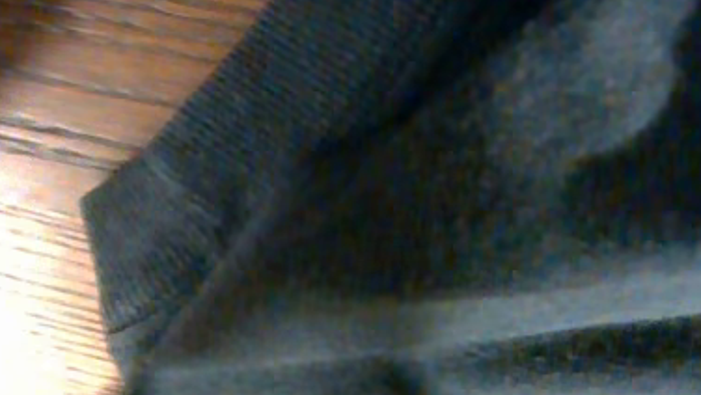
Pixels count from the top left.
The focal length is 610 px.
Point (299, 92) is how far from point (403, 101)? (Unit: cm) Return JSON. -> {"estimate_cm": 1.5}
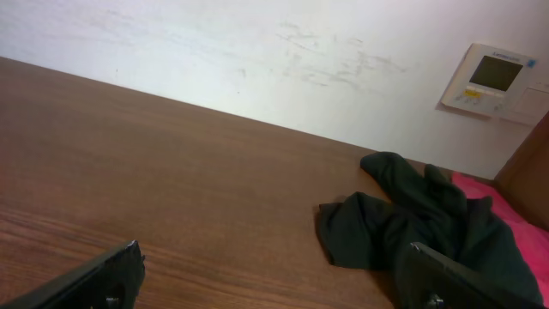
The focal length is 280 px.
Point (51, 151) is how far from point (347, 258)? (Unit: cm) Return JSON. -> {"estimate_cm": 41.4}
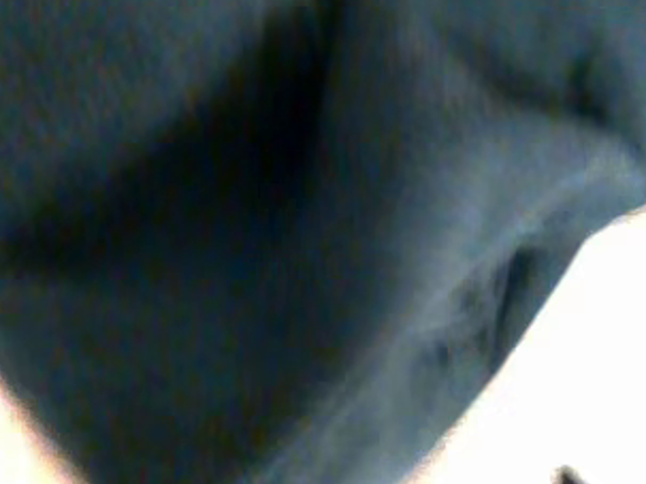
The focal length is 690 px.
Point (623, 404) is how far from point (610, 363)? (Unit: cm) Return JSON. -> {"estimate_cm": 2.3}
